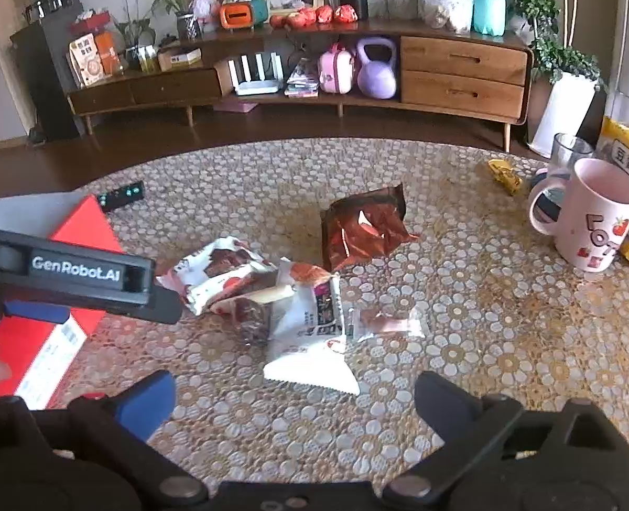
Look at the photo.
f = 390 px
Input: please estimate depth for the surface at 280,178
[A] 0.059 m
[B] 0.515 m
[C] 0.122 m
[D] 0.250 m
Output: B
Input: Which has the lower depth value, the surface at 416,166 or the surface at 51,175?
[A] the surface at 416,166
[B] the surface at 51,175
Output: A
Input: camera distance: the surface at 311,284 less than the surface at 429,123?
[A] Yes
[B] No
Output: A
